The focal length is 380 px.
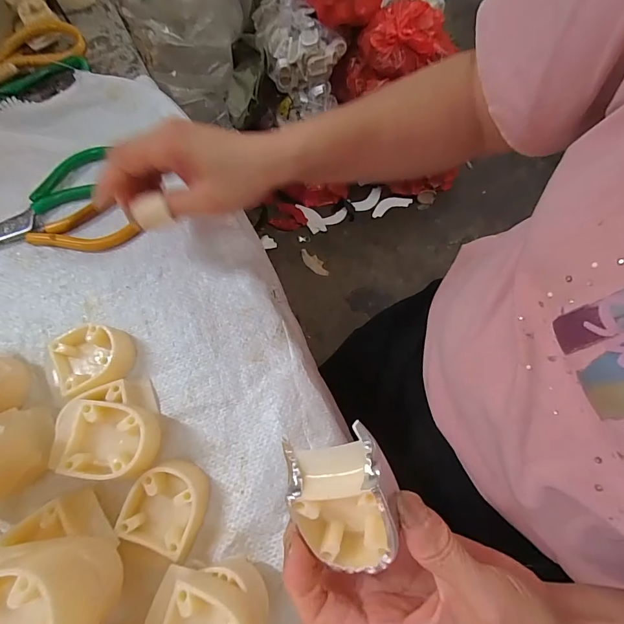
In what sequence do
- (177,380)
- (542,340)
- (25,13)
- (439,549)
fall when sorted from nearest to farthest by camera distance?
1. (439,549)
2. (542,340)
3. (177,380)
4. (25,13)

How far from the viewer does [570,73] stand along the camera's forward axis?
8.33 inches

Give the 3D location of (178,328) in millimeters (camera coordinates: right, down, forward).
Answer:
(-105, 13, 299)

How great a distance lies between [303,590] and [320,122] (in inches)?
11.21

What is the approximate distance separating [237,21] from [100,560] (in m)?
1.00

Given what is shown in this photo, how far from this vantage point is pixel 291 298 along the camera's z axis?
107.1 cm

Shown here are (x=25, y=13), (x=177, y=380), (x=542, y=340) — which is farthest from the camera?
(x=25, y=13)

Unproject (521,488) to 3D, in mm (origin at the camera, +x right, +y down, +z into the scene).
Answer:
(131, 111, 238)

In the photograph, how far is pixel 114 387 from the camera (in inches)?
10.58

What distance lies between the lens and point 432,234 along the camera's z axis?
1.19 m

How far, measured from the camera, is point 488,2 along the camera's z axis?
26.1 cm

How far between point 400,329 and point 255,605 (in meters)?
0.30

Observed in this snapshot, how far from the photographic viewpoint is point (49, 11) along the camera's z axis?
15.97 inches

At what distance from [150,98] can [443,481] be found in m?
0.46

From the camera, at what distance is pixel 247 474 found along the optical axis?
260 millimetres

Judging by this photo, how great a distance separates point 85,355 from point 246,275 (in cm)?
13.6

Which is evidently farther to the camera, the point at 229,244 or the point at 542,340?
the point at 229,244

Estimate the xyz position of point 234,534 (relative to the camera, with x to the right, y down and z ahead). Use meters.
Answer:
(-0.050, 0.144, 0.246)

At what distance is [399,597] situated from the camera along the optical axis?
0.18 metres

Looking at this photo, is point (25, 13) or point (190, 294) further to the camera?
point (25, 13)

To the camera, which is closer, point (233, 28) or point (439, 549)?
point (439, 549)

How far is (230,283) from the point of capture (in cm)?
31.1

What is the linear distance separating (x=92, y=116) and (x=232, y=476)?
0.36 m
